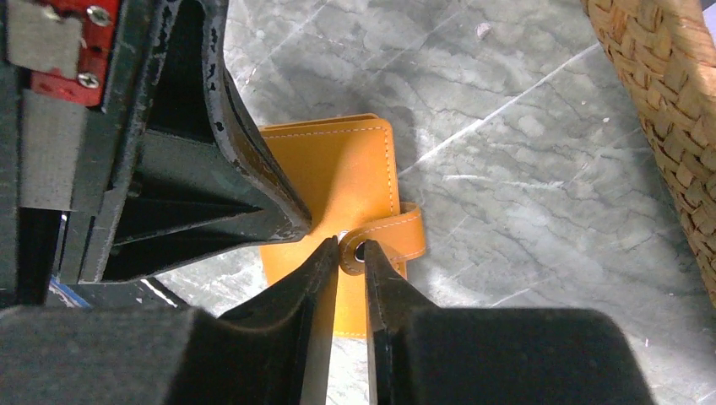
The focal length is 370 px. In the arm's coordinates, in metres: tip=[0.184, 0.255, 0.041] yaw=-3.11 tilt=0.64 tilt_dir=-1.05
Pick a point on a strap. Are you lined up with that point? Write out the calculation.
Strap: at (396, 231)
Going straight down, the gripper lands at: (361, 234)
Error right in the picture ~ 0.016 m
Error up in the picture ~ 0.004 m
Picture right, in the arm's axes = (cos(yaw), sin(yaw)) = (cos(-3.11), sin(-3.11)) = (-1.000, -0.032)
Picture up, in the arm's axes = (-sin(yaw), cos(yaw)) = (0.032, -1.000)
Move = error right * picture right + error up * picture up = 0.016 * (-1.000, -0.032) + 0.004 * (0.032, -1.000) = (-0.016, -0.005) m
New position = tip + move = (0.184, 0.255) + (-0.016, -0.005) = (0.168, 0.250) m
Distance to move = sqrt((-0.016)**2 + (-0.005)**2) = 0.017 m
Lined up (within 0.02 m)? 0.017 < 0.02, so yes
